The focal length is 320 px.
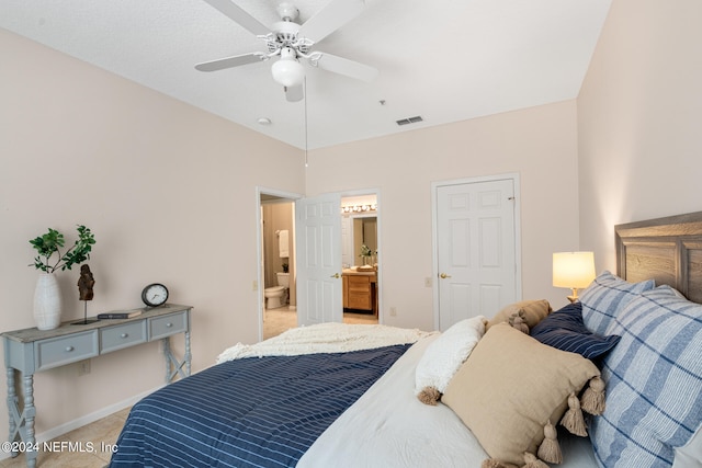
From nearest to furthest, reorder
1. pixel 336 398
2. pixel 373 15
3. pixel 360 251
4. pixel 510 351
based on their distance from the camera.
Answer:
pixel 510 351
pixel 336 398
pixel 373 15
pixel 360 251

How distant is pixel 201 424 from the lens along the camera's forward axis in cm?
123

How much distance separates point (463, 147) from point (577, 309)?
8.78 feet

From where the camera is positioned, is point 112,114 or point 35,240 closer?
point 35,240

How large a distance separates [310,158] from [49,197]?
121 inches

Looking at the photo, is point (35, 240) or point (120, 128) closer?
point (35, 240)

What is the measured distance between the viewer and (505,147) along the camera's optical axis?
357 centimetres

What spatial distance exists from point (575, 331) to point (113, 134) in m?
3.39

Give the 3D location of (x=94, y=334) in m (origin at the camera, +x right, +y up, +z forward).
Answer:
(-1.78, -0.70, 2.22)

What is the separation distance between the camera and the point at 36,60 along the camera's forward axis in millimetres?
2236

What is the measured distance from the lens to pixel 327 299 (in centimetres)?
445

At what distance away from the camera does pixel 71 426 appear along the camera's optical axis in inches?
92.5

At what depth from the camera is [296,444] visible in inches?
42.4

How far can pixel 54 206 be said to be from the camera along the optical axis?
2311 mm

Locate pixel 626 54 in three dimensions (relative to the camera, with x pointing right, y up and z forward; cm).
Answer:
(148, 96, 171)

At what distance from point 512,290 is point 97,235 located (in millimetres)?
3973

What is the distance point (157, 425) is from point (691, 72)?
237 centimetres

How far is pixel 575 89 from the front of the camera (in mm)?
3070

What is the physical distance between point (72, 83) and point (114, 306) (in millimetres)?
1747

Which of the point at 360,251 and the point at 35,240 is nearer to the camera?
the point at 35,240

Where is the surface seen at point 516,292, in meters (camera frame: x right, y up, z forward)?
(1.81, -0.64, 3.50)

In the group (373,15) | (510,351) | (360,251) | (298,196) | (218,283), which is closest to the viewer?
(510,351)

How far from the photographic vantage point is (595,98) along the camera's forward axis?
8.15 ft
